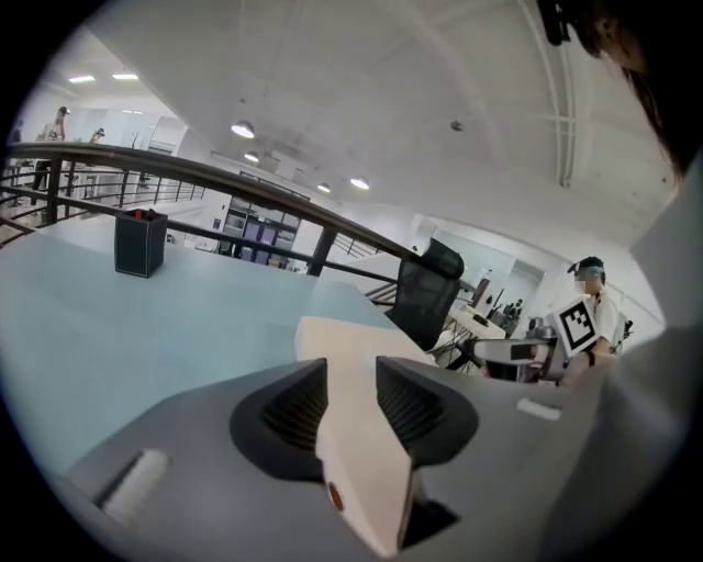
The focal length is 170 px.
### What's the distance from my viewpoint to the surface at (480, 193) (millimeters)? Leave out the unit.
2628

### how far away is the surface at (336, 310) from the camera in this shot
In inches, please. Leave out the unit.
18.5

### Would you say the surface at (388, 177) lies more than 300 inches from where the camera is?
Nope.

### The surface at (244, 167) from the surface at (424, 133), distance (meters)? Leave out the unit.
5.878

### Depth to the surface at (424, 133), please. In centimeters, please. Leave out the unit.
246.7

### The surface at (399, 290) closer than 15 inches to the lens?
Nope.

